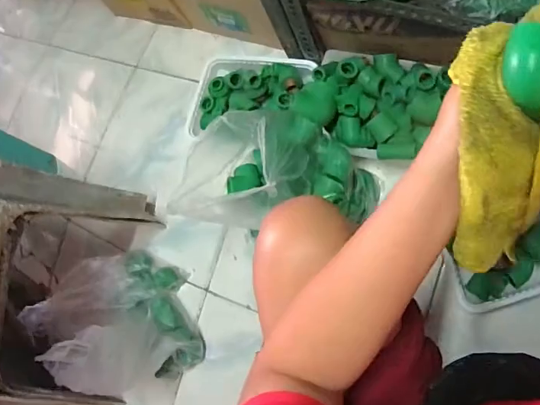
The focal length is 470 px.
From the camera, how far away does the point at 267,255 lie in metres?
0.42

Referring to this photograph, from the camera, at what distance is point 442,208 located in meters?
0.33

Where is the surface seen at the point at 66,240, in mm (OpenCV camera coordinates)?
(-523, 108, 1113)

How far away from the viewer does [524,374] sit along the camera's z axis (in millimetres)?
405

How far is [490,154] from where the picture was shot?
309mm

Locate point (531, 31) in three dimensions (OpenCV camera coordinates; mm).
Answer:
(180, -119, 275)

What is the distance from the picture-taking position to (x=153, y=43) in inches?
45.47

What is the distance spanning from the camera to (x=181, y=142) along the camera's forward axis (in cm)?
101.5

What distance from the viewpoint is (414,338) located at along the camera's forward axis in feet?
1.43

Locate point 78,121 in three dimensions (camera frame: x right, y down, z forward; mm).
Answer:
(-535, -196, 1204)

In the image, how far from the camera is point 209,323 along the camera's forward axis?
3.019 ft

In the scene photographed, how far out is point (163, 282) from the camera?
927 millimetres
